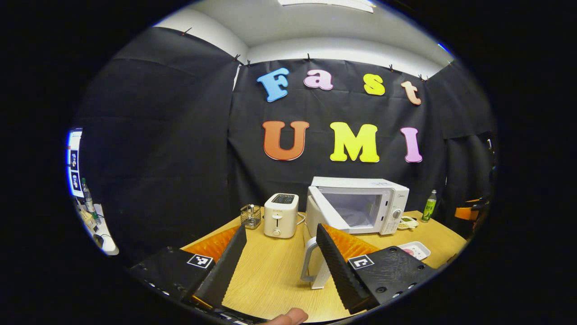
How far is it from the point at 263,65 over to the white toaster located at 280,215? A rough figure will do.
roughly 124 centimetres

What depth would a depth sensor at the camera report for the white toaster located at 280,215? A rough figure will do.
roughly 47 centimetres

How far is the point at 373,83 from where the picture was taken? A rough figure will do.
roughly 78 centimetres

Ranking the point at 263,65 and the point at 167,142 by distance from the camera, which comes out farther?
the point at 263,65

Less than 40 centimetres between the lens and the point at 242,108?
nope

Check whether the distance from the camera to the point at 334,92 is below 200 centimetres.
yep

